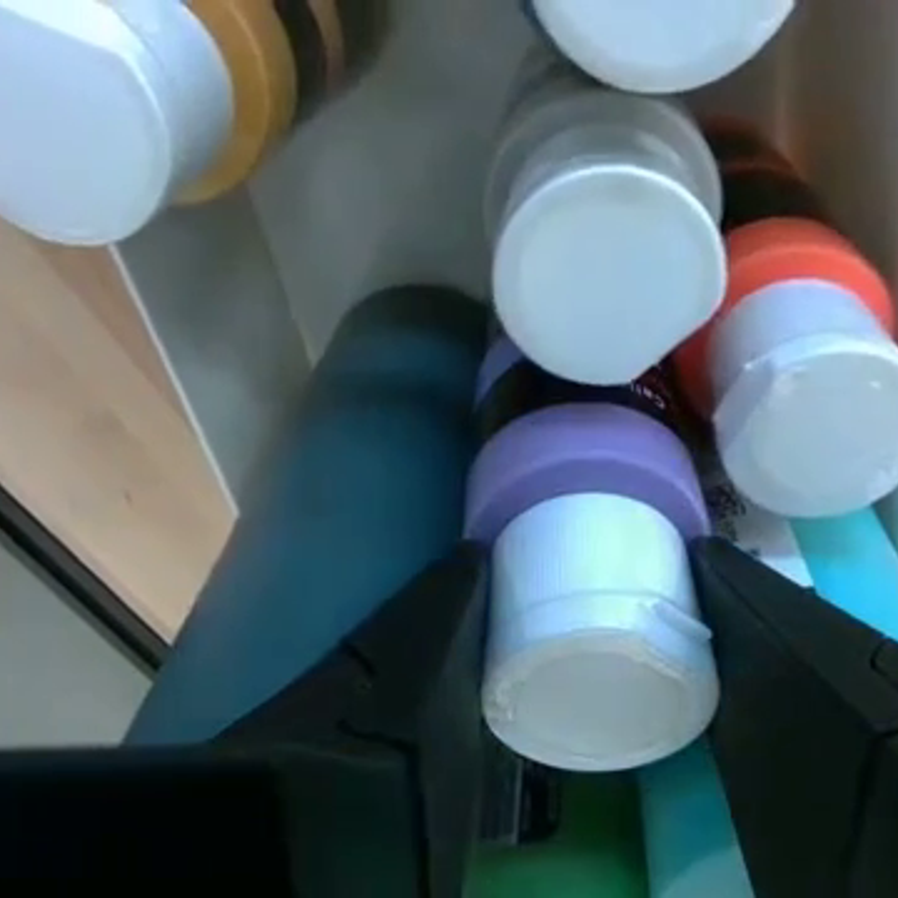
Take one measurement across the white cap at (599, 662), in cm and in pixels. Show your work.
Physical size ≈ 3.2 cm
Opposite edges: (599, 495), (599, 769)
Size in pixels = 769 - 495 = 274 px
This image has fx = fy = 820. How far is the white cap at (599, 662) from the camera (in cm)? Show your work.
Depth = focal length × physical size / size in pixels = 820 × 3.2 / 274 = 9.6 cm
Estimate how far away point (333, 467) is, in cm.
13.7
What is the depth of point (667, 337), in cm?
10.1
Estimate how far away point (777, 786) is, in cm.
7.7
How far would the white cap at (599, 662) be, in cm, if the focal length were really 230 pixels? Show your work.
Depth = focal length × physical size / size in pixels = 230 × 3.2 / 274 = 2.7 cm
